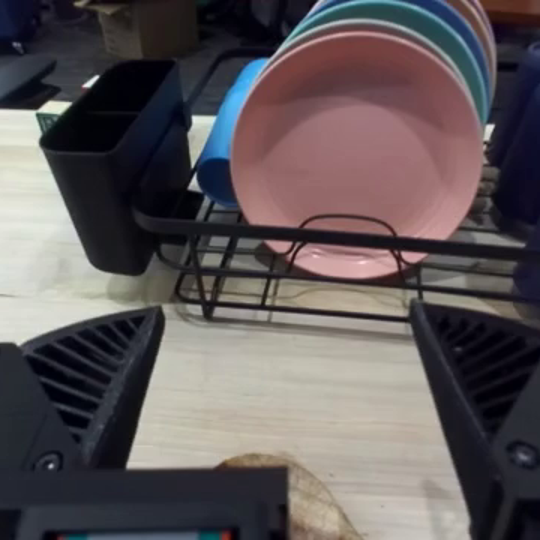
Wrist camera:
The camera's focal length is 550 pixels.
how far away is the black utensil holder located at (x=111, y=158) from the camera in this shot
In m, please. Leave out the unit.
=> 0.317
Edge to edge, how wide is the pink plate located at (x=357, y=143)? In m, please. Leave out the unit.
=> 0.168
